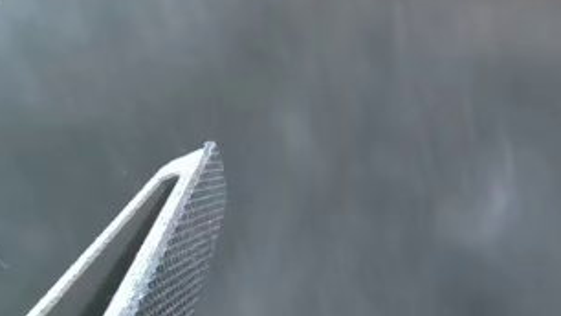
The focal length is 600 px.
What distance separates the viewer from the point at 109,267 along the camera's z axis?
9.8 centimetres

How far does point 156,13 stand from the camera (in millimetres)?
379

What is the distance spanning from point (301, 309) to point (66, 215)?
0.118 meters

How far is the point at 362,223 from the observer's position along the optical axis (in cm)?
27.8

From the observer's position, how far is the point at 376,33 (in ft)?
1.182

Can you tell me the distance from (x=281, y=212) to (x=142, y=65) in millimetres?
126

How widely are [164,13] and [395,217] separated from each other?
0.634 feet

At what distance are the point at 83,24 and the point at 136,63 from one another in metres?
0.047

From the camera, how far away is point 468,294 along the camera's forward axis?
0.251 m

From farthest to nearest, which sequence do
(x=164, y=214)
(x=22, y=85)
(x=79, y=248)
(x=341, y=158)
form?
(x=22, y=85)
(x=341, y=158)
(x=79, y=248)
(x=164, y=214)

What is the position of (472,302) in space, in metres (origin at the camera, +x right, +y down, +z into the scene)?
(0.084, 0.063, 0.248)

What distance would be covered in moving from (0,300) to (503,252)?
0.218 meters

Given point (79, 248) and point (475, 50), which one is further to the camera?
point (475, 50)

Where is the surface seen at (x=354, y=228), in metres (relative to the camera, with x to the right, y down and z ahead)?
(0.035, 0.033, 0.276)

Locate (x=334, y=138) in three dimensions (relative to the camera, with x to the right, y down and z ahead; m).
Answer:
(0.029, -0.010, 0.311)

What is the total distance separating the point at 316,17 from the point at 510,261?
0.193 meters

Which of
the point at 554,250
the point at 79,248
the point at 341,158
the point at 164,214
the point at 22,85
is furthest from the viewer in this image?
the point at 22,85

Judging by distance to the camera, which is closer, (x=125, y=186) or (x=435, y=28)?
(x=125, y=186)

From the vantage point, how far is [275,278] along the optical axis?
263 millimetres

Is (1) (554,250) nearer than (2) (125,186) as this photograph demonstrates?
Yes

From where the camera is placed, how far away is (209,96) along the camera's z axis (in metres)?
0.334

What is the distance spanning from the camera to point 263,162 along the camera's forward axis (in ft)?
0.998

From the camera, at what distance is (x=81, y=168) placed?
0.309 metres
